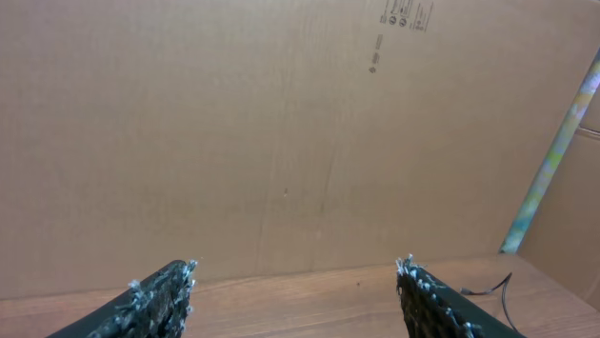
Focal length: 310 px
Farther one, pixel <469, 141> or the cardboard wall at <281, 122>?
pixel <469, 141>
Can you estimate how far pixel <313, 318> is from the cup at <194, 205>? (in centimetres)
cup not visible
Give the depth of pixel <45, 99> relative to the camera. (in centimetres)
about 50.4 cm
